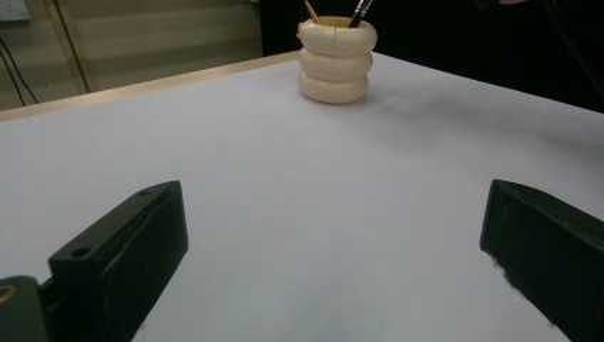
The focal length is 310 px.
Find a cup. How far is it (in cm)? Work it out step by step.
Location: (336, 60)
Edge pixels: (300, 59), (373, 61)
Span in pixels = sqrt((373 - 300)^2 + (61 - 59)^2) = 73 px
Physical span ≈ 9.7 cm
Distance from the camera = focal length * physical span / span in pixels = 310 * 9.7 / 73 = 41.2 cm
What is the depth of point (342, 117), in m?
0.398
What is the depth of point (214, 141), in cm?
33.1
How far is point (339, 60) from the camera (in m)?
0.392
